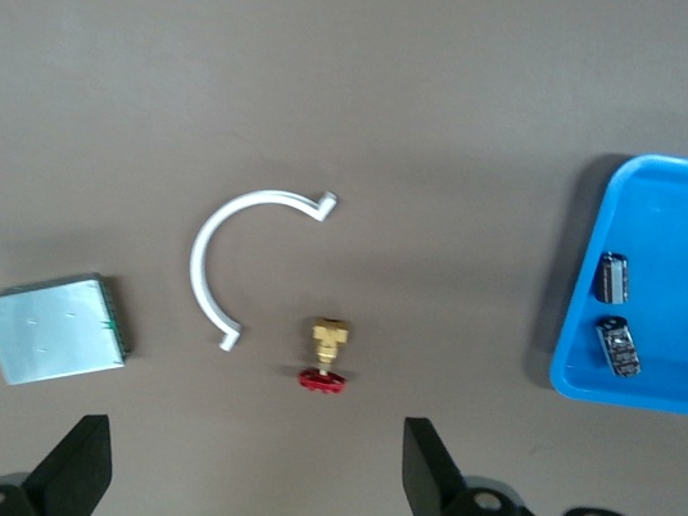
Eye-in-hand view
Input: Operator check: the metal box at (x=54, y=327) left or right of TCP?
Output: left
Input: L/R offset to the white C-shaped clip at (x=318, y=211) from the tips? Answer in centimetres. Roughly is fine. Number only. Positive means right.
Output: 4
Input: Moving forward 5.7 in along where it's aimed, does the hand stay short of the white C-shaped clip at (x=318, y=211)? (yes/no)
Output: yes
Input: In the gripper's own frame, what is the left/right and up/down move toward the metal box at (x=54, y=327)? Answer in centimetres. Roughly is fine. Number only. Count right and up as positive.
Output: (-23, -4)
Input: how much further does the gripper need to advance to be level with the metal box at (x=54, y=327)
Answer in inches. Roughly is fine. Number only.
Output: 14
